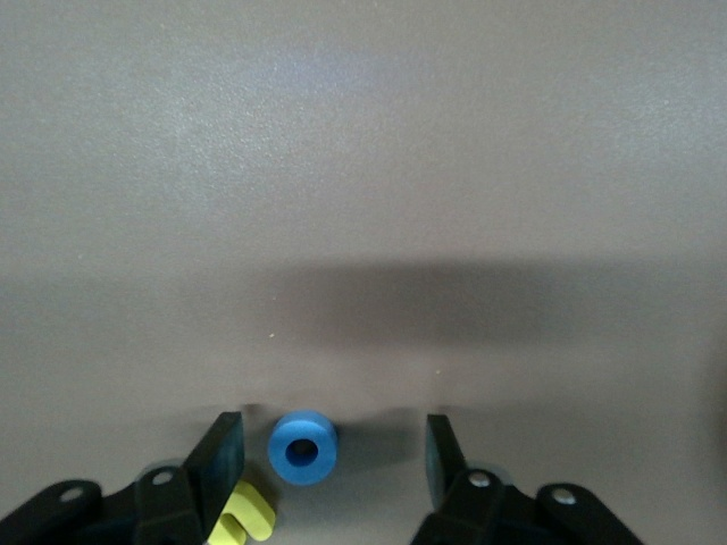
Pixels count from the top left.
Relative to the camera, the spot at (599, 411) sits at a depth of 16.3 centimeters.
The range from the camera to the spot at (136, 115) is 14.7 centimeters.
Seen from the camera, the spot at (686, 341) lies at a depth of 16.0 centimeters.
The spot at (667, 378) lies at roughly 16.1 centimeters from the camera.
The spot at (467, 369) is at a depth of 16.0 centimeters.
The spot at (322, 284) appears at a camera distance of 15.6 centimeters.
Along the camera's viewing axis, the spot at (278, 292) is 15.6 centimeters out.
